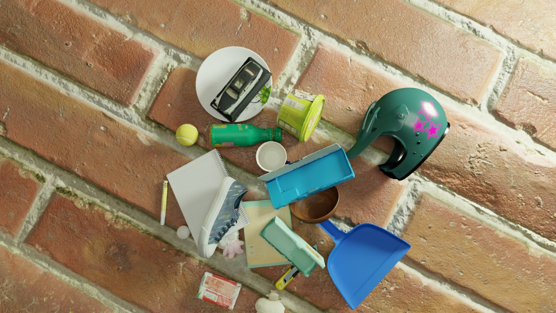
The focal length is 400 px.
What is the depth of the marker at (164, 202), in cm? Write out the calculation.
Edges: (165, 180), (162, 225)
Physical span across the line of sight ≈ 13.7 cm
Apparent span = sqrt((165 - 162)^2 + (225 - 180)^2) = 45 px
Depth = focal length * physical span / apparent span = 400 * 13.7 / 45 = 121.8 cm
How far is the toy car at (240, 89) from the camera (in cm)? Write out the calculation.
Edges: (261, 65), (221, 114)
Physical span across the line of sight ≈ 18.5 cm
Apparent span = sqrt((261 - 221)^2 + (114 - 65)^2) = 63 px
Depth = focal length * physical span / apparent span = 400 * 18.5 / 63 = 117.5 cm
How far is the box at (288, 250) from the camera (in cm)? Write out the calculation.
Edges: (269, 221), (323, 268)
Physical span across the line of sight ≈ 19.7 cm
Apparent span = sqrt((323 - 269)^2 + (268 - 221)^2) = 72 px
Depth = focal length * physical span / apparent span = 400 * 19.7 / 72 = 109.4 cm
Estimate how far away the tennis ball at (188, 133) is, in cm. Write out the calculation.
Edges: (175, 134), (198, 134)
Physical span across the line of sight ≈ 6.9 cm
Apparent span = 198 - 175 = 23 px
Depth = focal length * physical span / apparent span = 400 * 6.9 / 23 = 120.0 cm
